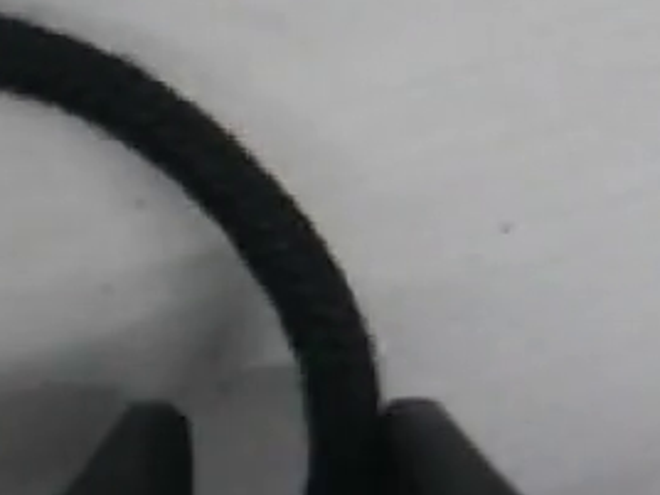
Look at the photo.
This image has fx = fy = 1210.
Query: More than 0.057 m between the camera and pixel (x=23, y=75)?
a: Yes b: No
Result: a
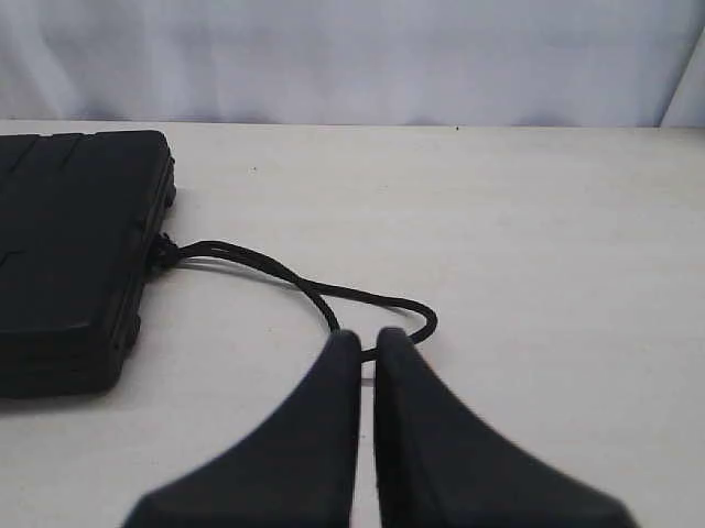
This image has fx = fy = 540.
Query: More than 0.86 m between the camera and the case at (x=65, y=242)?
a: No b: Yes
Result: a
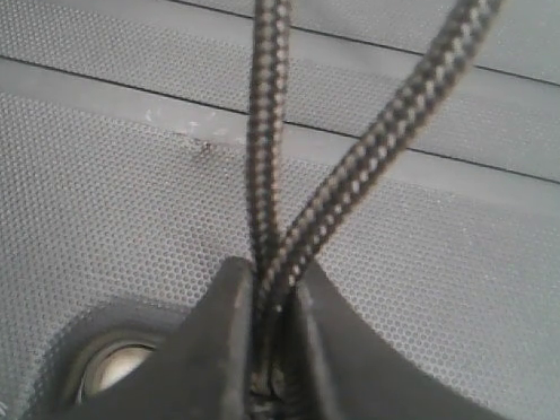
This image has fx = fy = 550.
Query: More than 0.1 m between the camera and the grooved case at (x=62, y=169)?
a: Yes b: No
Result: a
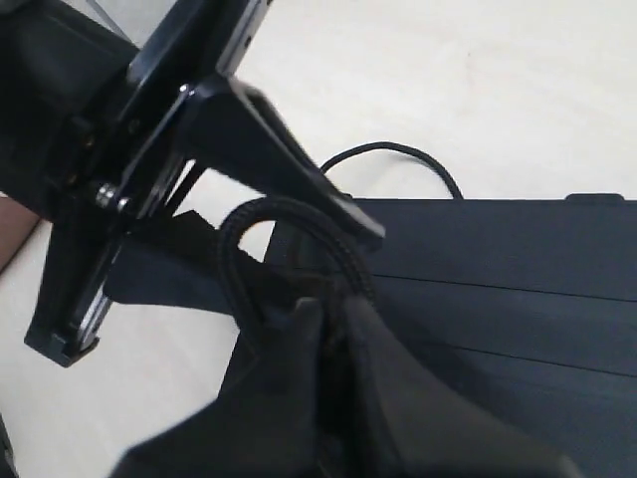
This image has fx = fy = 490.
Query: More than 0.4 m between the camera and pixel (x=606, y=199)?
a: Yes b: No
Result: b
